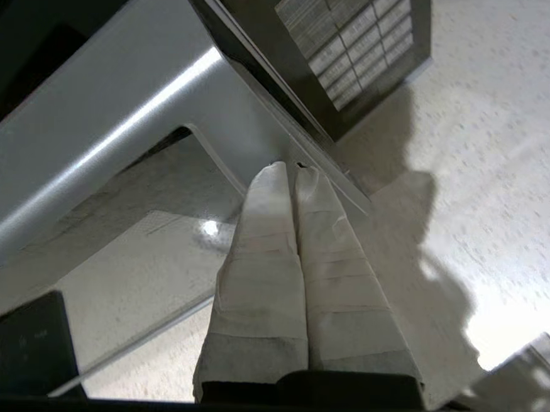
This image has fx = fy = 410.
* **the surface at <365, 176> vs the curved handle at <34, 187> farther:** the surface at <365, 176>
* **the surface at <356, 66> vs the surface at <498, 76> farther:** the surface at <498, 76>
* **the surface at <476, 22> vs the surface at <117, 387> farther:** the surface at <117, 387>
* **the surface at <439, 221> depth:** 31.9 centimeters
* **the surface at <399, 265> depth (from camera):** 32.8 centimeters
